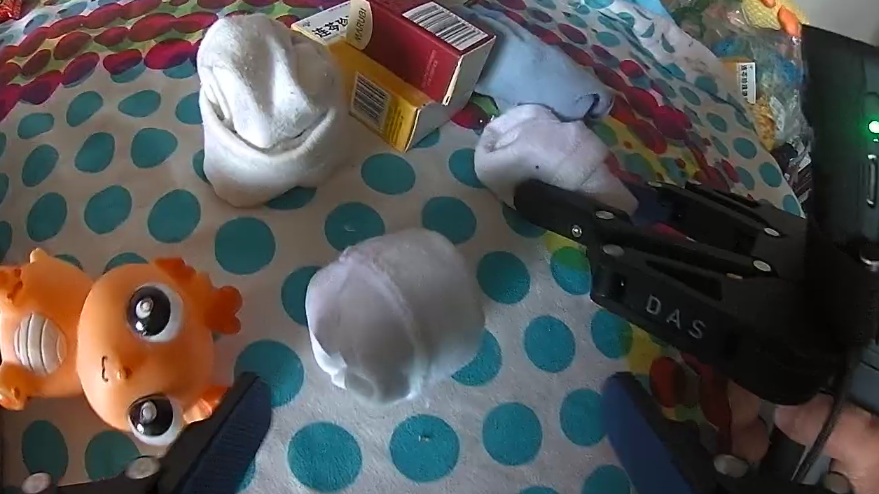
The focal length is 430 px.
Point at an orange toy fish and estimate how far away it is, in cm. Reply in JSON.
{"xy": [116, 336], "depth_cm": 8.7}
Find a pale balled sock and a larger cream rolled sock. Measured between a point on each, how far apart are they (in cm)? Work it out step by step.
Pale balled sock: at (393, 315), depth ~ 10.1 cm
Larger cream rolled sock: at (267, 112), depth ~ 11.3 cm
Difference across the image ~ 6.8 cm
Depth difference = 11.3 - 10.1 = 1.2 cm
Straight-line distance = sqrt(difference across the image**2 + depth difference**2) = sqrt(6.8**2 + 1.2**2) = 6.9 cm
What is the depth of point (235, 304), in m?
0.120
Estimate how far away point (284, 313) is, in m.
0.148
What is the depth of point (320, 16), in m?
0.189
